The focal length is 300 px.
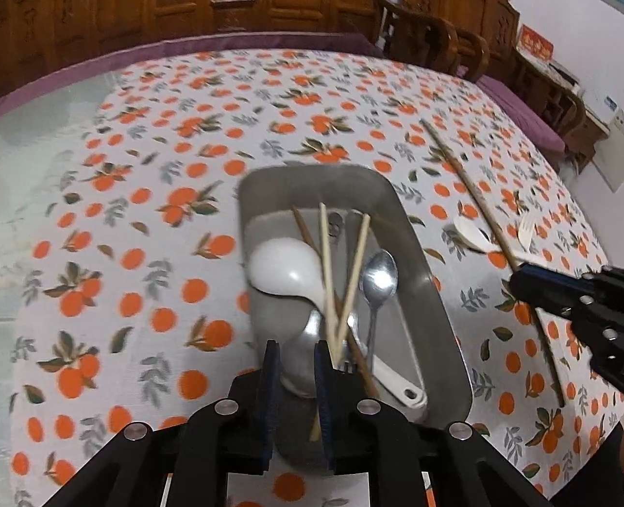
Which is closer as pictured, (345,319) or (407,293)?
(345,319)

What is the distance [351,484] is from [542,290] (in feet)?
0.551

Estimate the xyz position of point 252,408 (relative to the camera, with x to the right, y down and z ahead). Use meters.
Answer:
(-0.017, 0.045, 0.078)

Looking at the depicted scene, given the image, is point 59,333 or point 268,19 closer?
point 59,333

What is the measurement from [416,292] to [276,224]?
0.422 ft

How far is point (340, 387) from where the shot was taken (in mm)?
90

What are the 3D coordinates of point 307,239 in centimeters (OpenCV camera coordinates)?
(-0.4, -1.2, 25.0)

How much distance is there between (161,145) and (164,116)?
7.3 centimetres

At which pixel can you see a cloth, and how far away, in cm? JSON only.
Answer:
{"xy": [128, 246], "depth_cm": 22.5}

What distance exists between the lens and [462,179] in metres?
0.349

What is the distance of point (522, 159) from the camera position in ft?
1.442

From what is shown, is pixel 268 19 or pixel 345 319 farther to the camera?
pixel 268 19

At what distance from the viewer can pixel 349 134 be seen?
0.356 m

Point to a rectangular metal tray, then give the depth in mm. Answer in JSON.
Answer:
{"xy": [425, 285], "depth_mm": 198}

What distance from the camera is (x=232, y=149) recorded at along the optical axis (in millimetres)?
310

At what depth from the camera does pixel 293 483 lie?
0.150 metres

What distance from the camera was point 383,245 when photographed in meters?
0.254

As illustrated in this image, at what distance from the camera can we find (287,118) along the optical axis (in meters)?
0.357

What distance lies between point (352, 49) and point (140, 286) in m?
1.059
